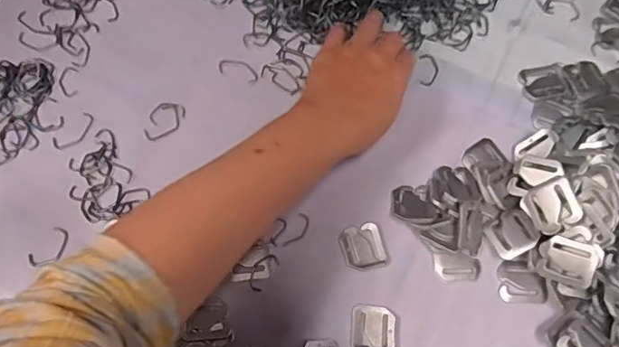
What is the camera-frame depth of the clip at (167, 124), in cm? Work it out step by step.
Edges: (148, 116), (185, 116)
Physical span across the line of sight ≈ 3.3 cm
Span in pixels = 185 - 148 = 37 px
Focal length ≈ 510 px
Distance = focal length × physical span / span in pixels = 510 × 3.3 / 37 = 45.5 cm
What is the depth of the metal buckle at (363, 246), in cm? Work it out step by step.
Edges: (354, 226), (367, 269)
Physical span across the line of sight ≈ 3.8 cm
Span in pixels = √((367 - 354)² + (269 - 226)²) = 45 px
Distance = focal length × physical span / span in pixels = 510 × 3.8 / 45 = 43.1 cm
